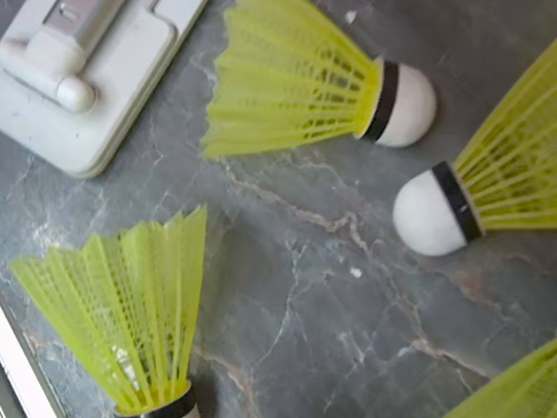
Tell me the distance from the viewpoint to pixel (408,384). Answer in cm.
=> 18.2 cm
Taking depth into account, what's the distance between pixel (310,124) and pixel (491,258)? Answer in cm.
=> 7.9 cm
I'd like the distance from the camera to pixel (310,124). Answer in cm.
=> 18.0 cm
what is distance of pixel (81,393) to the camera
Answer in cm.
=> 19.0 cm
